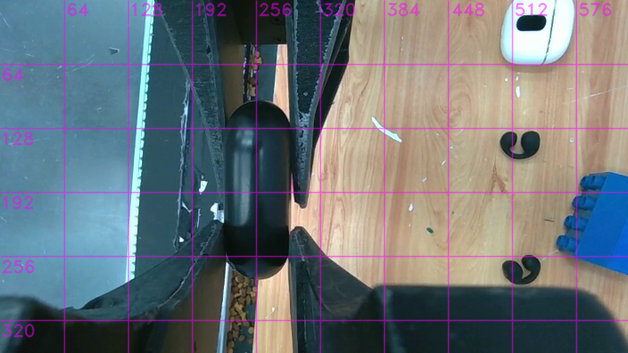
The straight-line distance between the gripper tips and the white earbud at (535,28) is 27.8 cm.
